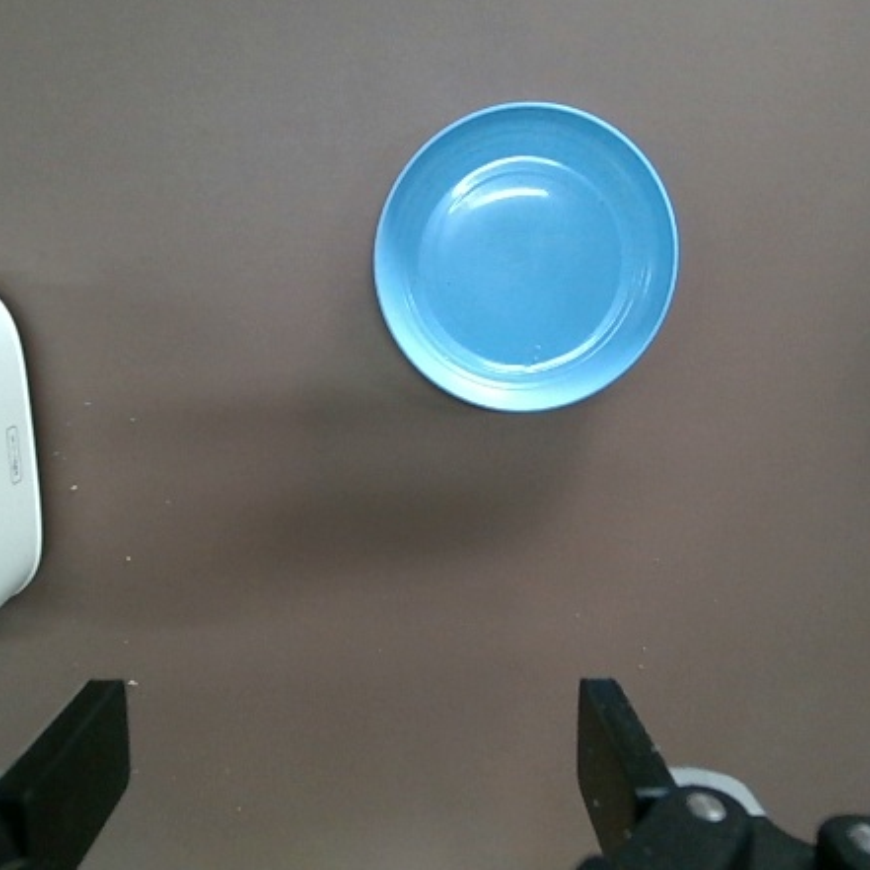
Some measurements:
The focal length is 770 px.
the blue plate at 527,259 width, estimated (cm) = 19.6
